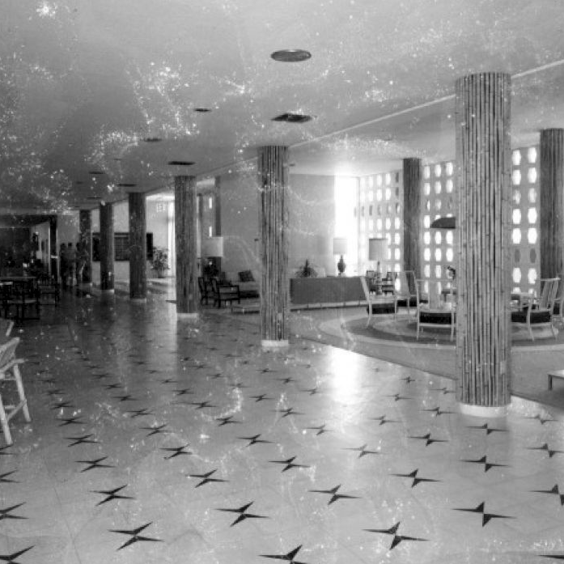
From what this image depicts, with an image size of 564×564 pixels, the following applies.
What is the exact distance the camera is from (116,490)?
437 cm

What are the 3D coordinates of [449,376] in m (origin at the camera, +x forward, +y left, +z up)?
(8.06, -2.00, -1.13)

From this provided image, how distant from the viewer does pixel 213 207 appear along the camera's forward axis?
2136cm

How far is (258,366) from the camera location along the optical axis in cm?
887

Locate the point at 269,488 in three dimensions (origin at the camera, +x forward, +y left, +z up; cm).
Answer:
(440, 8, -135)

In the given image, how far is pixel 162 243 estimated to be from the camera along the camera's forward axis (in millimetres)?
30352

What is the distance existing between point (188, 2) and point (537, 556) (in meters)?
4.01

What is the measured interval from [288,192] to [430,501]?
23.4 feet

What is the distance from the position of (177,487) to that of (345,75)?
419cm

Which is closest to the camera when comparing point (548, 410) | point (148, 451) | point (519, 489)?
point (519, 489)

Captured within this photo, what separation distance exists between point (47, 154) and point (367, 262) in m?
11.5

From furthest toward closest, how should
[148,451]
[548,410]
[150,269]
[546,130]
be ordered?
[150,269] > [546,130] > [548,410] > [148,451]

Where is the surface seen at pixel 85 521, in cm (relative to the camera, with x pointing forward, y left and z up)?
(389, 114, -139)

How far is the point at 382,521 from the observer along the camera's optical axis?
384 centimetres

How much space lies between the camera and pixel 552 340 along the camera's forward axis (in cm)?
1060

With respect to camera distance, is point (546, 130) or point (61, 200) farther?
point (61, 200)

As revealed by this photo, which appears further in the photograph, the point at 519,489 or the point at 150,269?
the point at 150,269

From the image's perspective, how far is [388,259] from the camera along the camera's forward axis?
19489mm

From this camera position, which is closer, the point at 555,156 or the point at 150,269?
the point at 555,156

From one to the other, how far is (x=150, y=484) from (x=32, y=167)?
10378 millimetres

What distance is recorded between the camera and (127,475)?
4.66 meters

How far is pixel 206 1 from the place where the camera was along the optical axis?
15.1 feet

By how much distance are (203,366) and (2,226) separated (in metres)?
36.3
